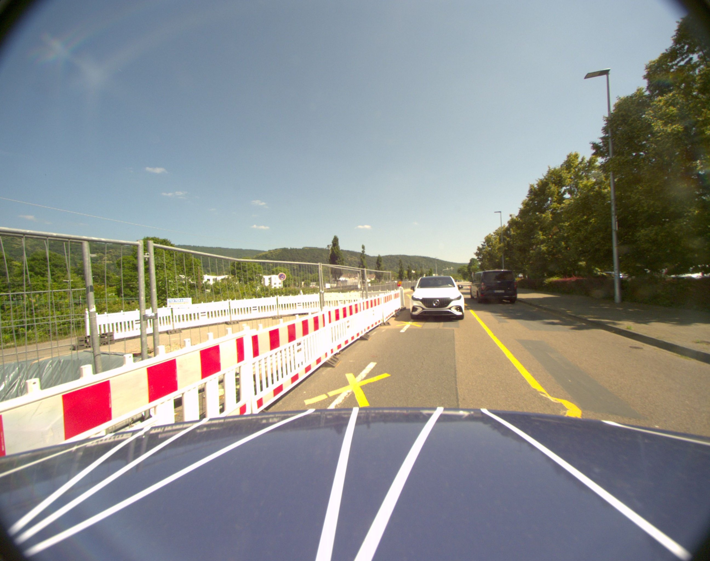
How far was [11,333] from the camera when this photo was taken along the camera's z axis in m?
10.4

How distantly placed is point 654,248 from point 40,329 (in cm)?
2408

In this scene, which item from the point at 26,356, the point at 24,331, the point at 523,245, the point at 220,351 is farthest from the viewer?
the point at 523,245

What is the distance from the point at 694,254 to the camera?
30.0 feet

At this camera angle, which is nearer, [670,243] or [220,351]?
[220,351]

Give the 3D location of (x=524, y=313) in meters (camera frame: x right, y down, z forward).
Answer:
(7.44, 1.34, 11.02)

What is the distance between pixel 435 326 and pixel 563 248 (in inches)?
676

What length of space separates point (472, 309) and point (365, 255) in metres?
19.2

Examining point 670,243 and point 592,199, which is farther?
point 592,199

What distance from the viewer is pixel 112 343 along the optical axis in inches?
338

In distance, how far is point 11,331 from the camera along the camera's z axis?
10270 mm

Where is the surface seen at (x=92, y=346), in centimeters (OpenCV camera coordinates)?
(-867, 207, 821)

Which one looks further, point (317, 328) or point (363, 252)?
point (363, 252)

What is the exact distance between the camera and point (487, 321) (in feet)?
30.9

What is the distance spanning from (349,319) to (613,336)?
6.90 meters

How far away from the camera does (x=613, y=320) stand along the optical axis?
820 cm

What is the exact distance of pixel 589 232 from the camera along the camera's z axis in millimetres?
12144

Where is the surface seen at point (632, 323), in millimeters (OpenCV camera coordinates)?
(8469, 1225, 7663)

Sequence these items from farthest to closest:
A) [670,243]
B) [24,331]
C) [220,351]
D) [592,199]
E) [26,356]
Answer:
1. [592,199]
2. [24,331]
3. [670,243]
4. [26,356]
5. [220,351]

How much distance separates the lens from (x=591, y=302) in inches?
485

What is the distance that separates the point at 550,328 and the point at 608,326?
1481mm

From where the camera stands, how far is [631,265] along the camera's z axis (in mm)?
10813

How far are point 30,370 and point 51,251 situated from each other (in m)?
90.6
